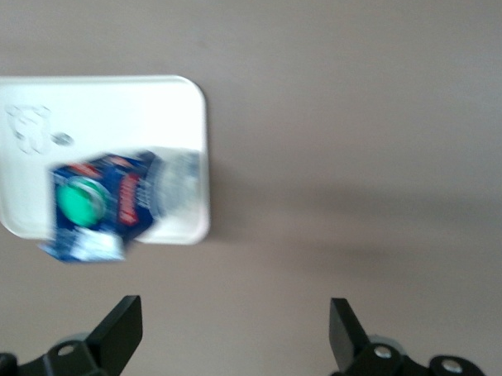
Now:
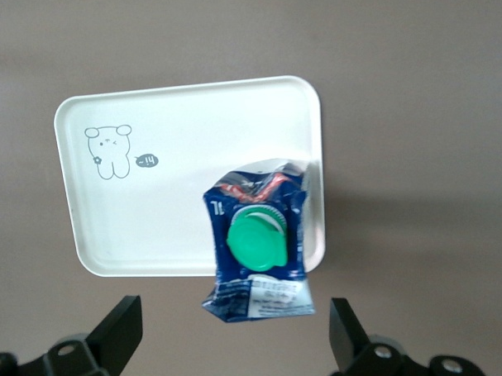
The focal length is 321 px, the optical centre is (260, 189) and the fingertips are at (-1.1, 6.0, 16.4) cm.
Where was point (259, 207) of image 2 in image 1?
[88, 181]
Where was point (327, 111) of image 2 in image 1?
[214, 108]
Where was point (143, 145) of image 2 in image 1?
[58, 125]
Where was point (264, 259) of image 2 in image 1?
[80, 217]
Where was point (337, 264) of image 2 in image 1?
[223, 240]
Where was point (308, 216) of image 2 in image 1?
[186, 197]
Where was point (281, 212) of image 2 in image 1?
[105, 187]
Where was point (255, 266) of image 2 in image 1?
[77, 222]
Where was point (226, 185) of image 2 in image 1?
[76, 164]
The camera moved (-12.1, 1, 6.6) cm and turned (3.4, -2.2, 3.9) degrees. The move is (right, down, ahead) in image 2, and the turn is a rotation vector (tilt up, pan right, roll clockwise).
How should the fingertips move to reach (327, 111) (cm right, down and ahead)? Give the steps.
Match in image 1: (214, 108)
Lens distortion: small
Corrected for the turn = (214, 108) rotated by (-3.4, 2.2, -3.9) degrees = (222, 131)
Disparity in x = 222 − 327 = -105 px
Pixels from centre = 222 − 260 = -38 px
Depth = (focal length × move right − pixels from centre × move ahead) / disparity = (321 × (-12.1) − (-38) × 6.6) / (-105) = (-3884.1 − (-250.8)) / (-105) = -3633.3 / (-105) = 34.6 cm
Right of the camera = (x − centre x) × depth / focal length = (327 − 260) × 34.6 / 321 = 7.2 cm
Down from the camera = (y − centre y) × depth / focal length = (111 − 189) × 34.6 / 321 = -8.4 cm
Offset = (right, down, depth) − fingertips = (7.2, -8.4, 34.6) − (-1.1, 6.0, 16.4) = (8.3, -14.4, 18.2) cm
Between the fingers? no
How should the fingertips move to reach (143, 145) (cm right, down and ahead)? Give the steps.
Match in image 1: (58, 125)
Lens distortion: small
Corrected for the turn = (58, 125) rotated by (-3.4, 2.2, -3.9) degrees = (73, 159)
Disparity in x = 73 − 143 = -70 px
Pixels from centre = 73 − 260 = -187 px
Depth = (focal length × move right − pixels from centre × move ahead) / disparity = (321 × (-12.1) − (-187) × 6.6) / (-70) = (-3884.1 − (-1234.2)) / (-70) = -2649.9 / (-70) = 37.9 cm
Right of the camera = (x − centre x) × depth / focal length = (143 − 260) × 37.9 / 321 = -13.8 cm
Down from the camera = (y − centre y) × depth / focal length = (145 − 189) × 37.9 / 321 = -5.2 cm
Offset = (right, down, depth) − fingertips = (-13.8, -5.2, 37.9) − (-1.1, 6.0, 16.4) = (-12.7, -11.2, 21.5) cm
Between the fingers? no
